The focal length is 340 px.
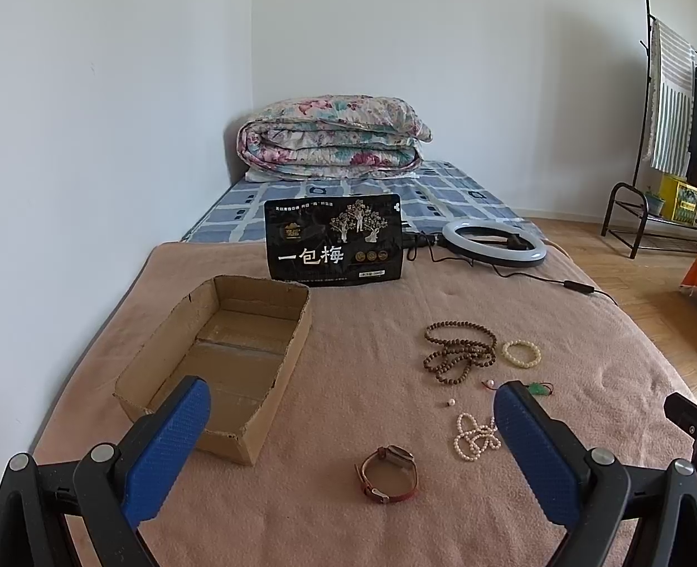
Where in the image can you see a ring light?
(494, 237)

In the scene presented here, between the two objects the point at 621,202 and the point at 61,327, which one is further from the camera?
the point at 621,202

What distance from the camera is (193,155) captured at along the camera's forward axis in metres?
0.880

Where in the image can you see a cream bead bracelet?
[521,353]

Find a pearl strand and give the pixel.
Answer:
[476,435]

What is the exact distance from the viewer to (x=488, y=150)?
1.712 m

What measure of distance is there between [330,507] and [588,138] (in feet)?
7.683

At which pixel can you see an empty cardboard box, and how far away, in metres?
(222, 364), 0.423 metres

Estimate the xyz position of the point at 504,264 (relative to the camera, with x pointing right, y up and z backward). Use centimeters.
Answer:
(31.8, 3.9, -64.8)

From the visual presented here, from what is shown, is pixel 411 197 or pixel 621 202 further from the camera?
pixel 621 202

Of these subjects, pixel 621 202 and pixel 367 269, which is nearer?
pixel 367 269

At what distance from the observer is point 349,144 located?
1.237 meters

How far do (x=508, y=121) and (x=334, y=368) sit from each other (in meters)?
1.809

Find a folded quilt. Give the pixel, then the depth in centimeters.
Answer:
[331, 138], 122.1 centimeters

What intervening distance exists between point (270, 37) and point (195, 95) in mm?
844

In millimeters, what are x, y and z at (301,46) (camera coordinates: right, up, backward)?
(-230, 1171, -1393)

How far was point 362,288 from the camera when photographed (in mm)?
601

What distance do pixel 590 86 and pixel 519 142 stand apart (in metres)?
0.682

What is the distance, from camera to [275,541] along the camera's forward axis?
23.8 centimetres

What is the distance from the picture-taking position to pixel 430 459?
1.033ft

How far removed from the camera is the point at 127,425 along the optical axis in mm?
325

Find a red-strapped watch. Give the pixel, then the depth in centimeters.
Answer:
[388, 474], 30.2 centimeters

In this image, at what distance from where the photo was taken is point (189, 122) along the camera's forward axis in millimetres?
822
